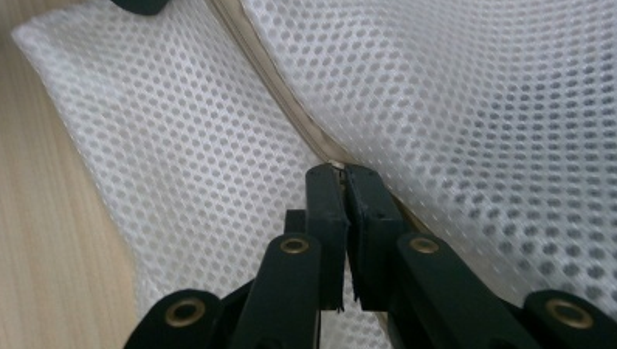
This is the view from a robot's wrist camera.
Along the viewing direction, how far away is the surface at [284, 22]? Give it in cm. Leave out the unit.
10.6

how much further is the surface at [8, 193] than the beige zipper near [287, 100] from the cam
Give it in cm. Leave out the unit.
2.8

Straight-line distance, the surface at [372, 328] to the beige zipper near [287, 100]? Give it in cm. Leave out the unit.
8.3

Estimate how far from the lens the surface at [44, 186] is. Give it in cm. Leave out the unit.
14.6

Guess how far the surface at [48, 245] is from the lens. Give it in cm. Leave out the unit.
13.9

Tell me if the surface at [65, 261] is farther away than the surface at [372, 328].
Yep

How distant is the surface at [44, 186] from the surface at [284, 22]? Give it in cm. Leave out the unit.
12.7

